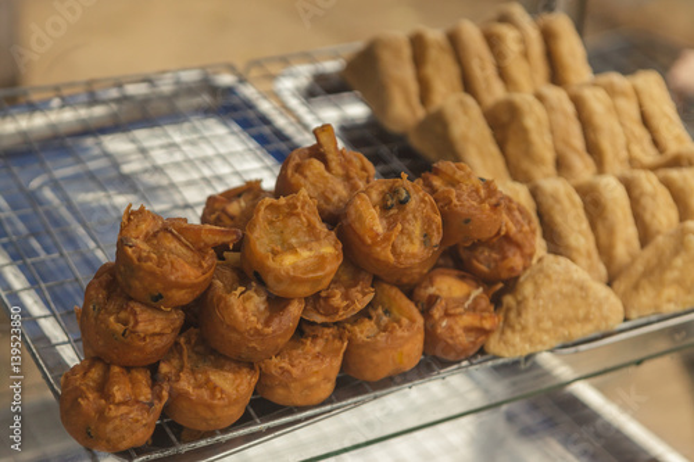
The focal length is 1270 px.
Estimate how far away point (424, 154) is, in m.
0.807
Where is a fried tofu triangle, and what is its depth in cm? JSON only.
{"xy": [553, 308], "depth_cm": 63.9}
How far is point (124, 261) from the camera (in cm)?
53.1
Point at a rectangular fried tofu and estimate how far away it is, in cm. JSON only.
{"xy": [460, 138], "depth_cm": 78.3}
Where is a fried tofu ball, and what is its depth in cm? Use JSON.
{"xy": [167, 257], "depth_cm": 53.5}
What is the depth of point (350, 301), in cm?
57.3
